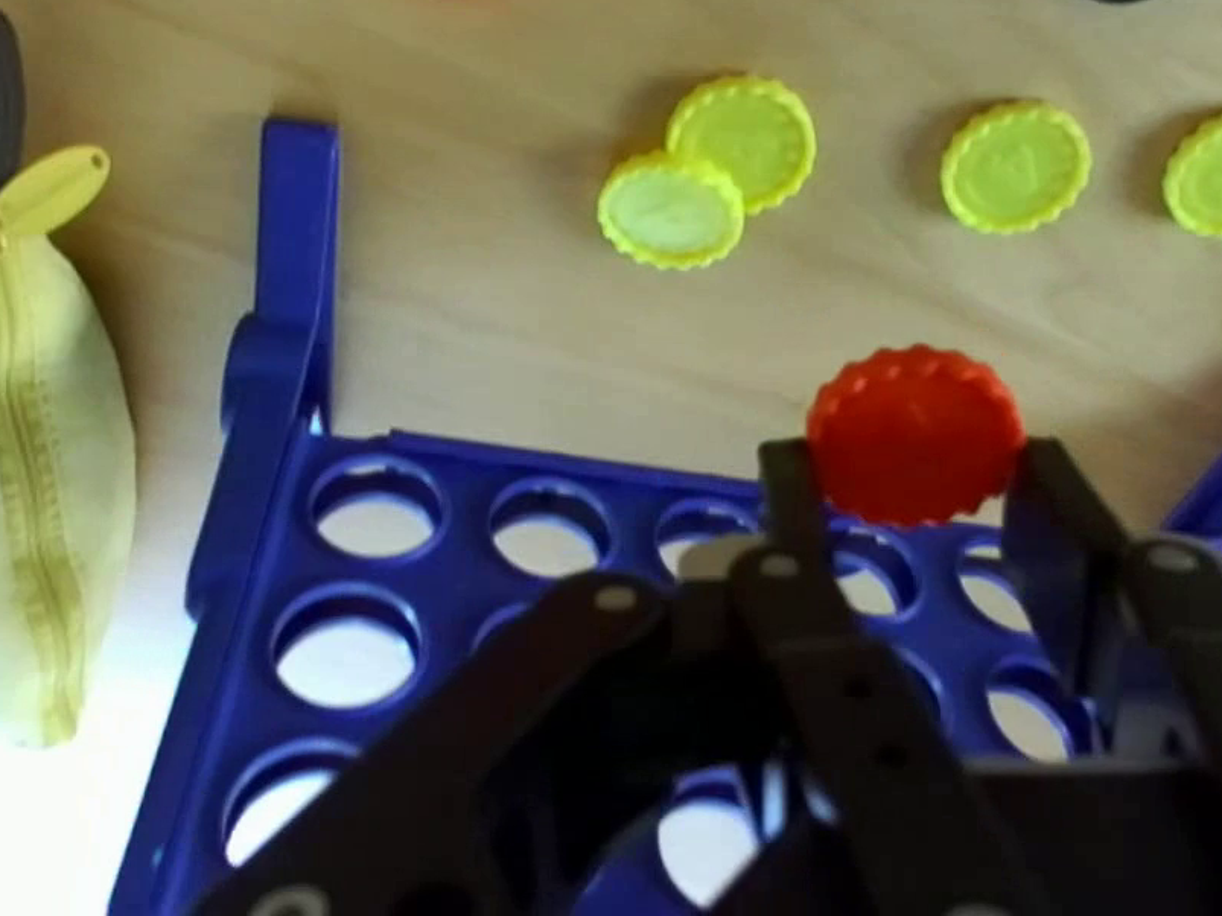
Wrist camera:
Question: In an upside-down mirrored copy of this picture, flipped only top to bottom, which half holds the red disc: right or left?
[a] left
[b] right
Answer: b

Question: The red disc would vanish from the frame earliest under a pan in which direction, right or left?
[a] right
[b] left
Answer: b

